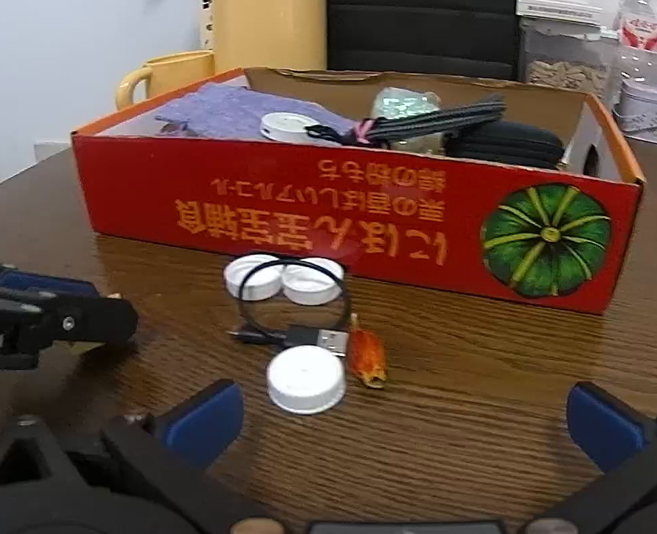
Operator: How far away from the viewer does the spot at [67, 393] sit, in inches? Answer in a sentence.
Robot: The z-distance from the camera to the spot at [67, 393] is 7.7 in.
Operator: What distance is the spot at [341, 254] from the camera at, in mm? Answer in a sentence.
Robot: Seen from the camera, the spot at [341, 254] lies at a depth of 256 mm.
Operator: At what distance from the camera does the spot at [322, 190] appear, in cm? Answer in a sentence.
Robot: Looking through the camera, the spot at [322, 190] is about 23.9 cm away.
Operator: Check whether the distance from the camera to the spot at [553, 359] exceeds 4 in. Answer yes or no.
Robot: Yes.
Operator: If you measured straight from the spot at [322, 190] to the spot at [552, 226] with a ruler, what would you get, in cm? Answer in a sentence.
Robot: Between the spot at [322, 190] and the spot at [552, 226], the distance is 10.9 cm.
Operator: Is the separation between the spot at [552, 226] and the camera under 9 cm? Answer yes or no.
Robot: No.
